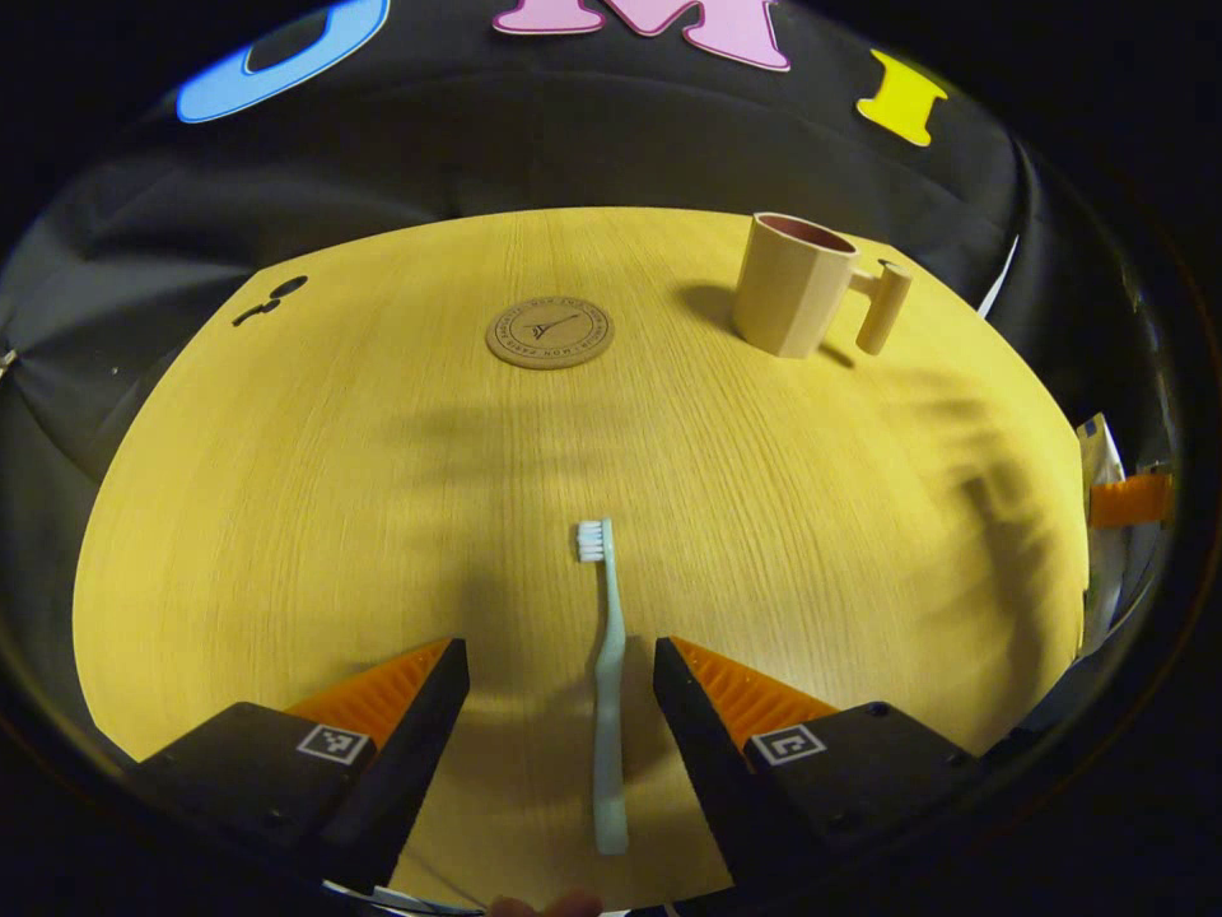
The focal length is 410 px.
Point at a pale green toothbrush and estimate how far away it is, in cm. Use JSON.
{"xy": [606, 675], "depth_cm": 14.3}
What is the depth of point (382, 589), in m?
0.171
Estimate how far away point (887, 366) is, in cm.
26.4
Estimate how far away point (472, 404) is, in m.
0.240
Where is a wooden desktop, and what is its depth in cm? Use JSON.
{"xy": [322, 483], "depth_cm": 20.7}
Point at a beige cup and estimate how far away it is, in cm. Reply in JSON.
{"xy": [793, 283], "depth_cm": 20.1}
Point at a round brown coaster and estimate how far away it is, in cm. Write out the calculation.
Pixel: (547, 333)
Edges: (490, 333), (609, 333)
Apparent size = 609 - 490 = 119 px
Physical size ≈ 8.6 cm
Distance from the camera = focal length * physical size / apparent size = 410 * 8.6 / 119 = 29.6 cm
